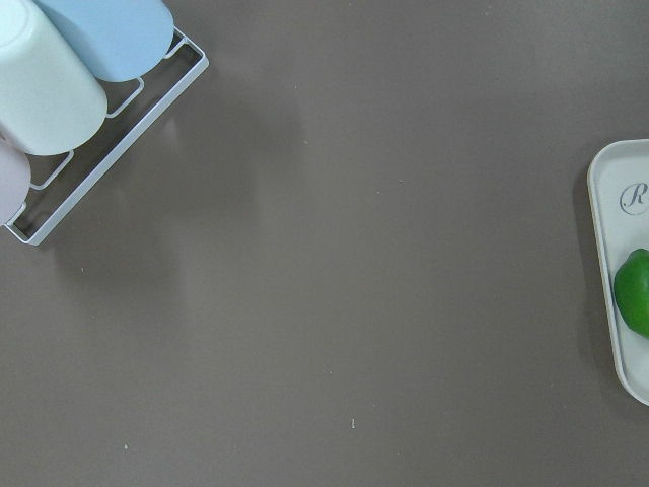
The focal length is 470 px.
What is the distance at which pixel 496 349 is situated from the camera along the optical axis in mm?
390

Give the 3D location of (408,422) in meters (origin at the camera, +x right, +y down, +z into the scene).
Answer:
(0.068, 0.143, 0.383)

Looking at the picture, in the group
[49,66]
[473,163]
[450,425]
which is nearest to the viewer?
[49,66]

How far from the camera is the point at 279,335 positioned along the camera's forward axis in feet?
1.299

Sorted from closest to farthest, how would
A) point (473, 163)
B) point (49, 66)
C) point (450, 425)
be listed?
point (49, 66) → point (450, 425) → point (473, 163)

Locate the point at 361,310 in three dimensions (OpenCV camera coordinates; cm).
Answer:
(3.1, 5.5, 39.7)

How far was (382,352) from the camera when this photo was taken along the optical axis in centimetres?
39.2

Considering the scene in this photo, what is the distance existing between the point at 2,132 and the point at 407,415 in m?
0.361

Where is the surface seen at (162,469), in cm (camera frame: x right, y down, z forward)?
(-13.2, 18.1, 38.3)

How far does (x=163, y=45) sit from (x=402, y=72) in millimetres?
206

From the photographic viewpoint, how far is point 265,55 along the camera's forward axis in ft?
1.418

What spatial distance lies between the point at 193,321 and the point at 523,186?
30.7 centimetres

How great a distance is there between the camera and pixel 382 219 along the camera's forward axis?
1.339ft

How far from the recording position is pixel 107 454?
38.5cm

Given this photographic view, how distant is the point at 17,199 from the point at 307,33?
0.911 ft

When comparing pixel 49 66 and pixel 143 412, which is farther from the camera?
pixel 143 412

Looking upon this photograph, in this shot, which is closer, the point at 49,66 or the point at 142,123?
the point at 49,66

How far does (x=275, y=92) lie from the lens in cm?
42.7

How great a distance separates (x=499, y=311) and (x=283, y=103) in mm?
261

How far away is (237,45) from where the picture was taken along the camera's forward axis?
434 millimetres

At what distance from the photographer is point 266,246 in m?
0.407

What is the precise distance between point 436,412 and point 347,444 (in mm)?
77

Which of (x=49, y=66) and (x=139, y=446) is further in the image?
(x=139, y=446)
